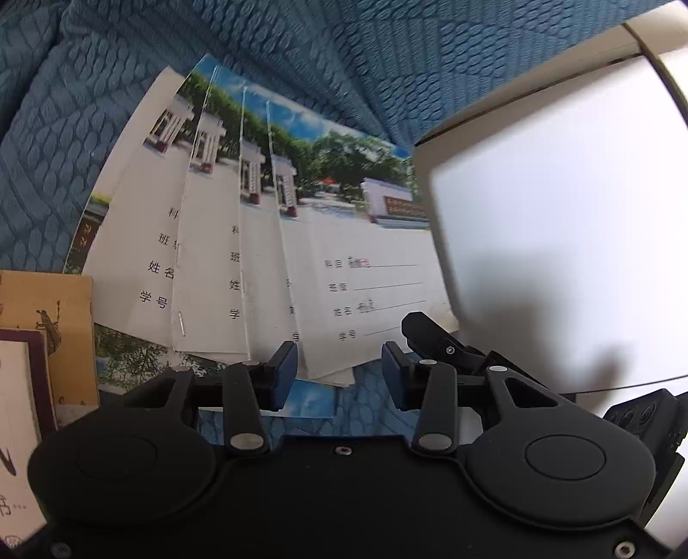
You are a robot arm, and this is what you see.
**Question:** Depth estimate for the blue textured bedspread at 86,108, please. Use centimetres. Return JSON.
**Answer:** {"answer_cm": 12.2}

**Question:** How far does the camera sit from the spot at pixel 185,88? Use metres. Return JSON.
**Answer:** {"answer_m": 0.163}

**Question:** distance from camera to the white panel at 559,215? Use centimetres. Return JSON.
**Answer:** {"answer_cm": 28.3}

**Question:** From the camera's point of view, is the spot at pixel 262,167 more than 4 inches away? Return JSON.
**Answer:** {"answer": true}

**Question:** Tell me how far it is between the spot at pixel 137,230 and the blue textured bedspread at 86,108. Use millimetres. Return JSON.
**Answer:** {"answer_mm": 87}

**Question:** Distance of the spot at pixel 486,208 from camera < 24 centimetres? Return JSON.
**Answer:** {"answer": false}

